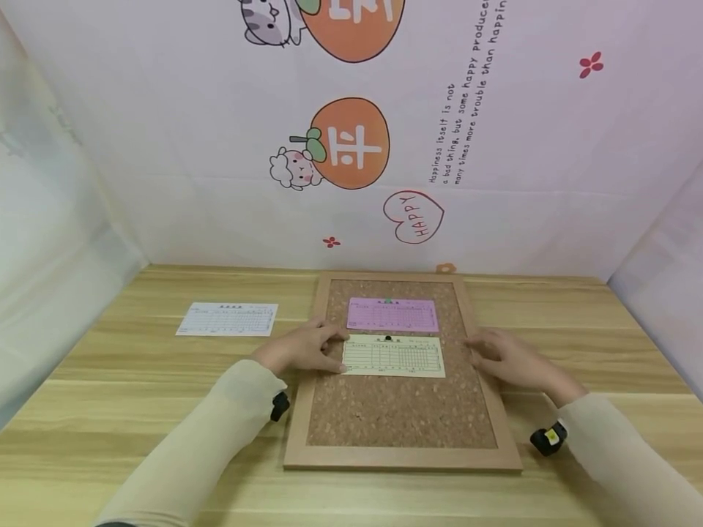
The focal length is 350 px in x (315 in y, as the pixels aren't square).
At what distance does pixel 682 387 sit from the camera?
532 millimetres

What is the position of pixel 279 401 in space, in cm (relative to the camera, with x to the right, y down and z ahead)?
(-8.8, 19.1, 43.8)

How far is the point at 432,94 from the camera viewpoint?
47.5cm

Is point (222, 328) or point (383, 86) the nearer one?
point (383, 86)

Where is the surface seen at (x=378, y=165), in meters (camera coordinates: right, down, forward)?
(0.044, -0.176, 0.564)

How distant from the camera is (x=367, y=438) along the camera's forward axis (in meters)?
0.461

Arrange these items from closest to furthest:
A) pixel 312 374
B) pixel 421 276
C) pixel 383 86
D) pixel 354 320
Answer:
1. pixel 383 86
2. pixel 312 374
3. pixel 354 320
4. pixel 421 276

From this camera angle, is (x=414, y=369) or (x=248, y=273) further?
(x=248, y=273)

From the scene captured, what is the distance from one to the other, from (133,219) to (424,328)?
58.2 centimetres

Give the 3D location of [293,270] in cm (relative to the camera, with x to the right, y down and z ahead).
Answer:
(-12.6, 1.7, 77.3)

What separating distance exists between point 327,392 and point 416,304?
0.249m

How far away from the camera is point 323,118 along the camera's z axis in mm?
512

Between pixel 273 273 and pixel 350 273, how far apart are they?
166mm

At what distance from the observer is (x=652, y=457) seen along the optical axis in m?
0.342

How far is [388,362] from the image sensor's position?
556 mm

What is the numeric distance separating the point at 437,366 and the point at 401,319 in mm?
116

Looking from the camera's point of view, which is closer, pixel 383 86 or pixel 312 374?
pixel 383 86

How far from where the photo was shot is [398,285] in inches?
27.77

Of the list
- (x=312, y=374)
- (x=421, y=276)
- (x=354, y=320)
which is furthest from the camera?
(x=421, y=276)

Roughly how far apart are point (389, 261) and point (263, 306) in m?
0.274

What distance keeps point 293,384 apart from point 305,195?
347mm

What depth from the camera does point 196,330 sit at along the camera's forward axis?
0.630 m

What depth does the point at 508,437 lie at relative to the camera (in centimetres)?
45.2
